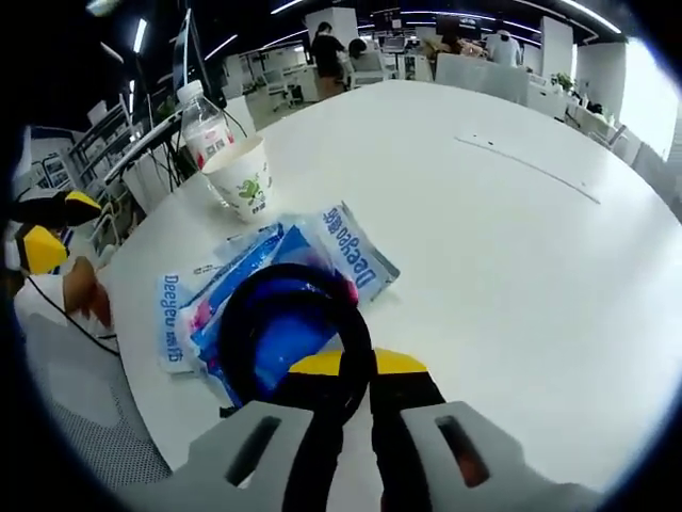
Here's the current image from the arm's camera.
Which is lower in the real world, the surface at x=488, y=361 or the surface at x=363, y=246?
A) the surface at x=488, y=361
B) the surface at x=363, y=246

A)

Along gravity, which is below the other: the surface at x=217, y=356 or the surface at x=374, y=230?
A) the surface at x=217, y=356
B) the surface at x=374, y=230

B)

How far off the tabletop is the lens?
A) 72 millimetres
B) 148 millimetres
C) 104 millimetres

B)

